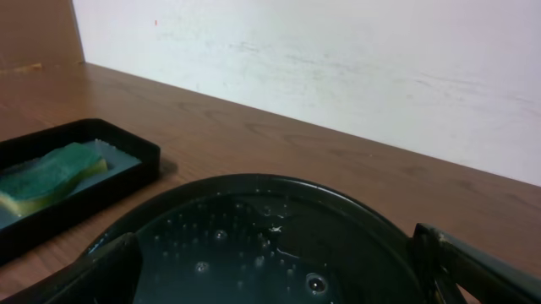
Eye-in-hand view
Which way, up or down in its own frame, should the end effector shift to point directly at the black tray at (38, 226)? You'd move down.
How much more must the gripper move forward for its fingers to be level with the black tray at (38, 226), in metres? 0.144 metres or so.
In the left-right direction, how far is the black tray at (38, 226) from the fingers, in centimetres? Estimate: 23.2 centimetres to the left.
